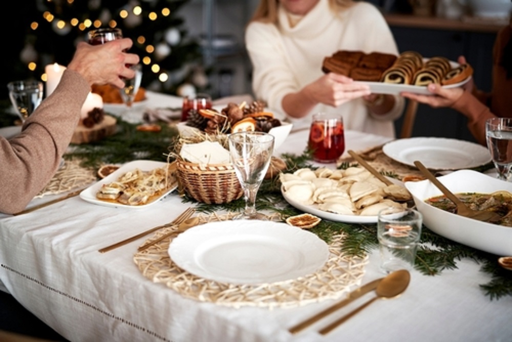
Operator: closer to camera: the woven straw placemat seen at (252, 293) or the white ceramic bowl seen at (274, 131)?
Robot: woven straw placemat
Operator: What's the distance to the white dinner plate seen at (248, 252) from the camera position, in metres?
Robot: 1.69
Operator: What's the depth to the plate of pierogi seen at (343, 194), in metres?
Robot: 1.89
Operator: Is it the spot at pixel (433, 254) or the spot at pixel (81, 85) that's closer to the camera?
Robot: spot at pixel (433, 254)
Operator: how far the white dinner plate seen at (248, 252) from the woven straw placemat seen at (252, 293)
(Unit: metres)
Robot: 0.15
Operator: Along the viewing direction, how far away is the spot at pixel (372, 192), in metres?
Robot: 1.89
